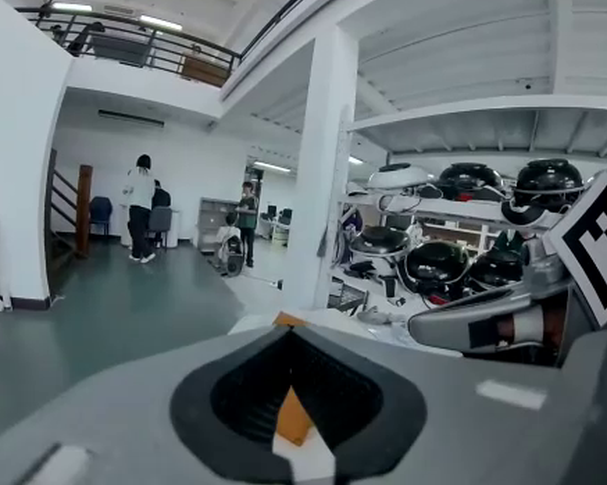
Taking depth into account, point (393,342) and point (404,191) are 0.887 m apart.
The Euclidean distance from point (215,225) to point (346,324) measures 3.935 m.
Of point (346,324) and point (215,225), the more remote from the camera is point (215,225).
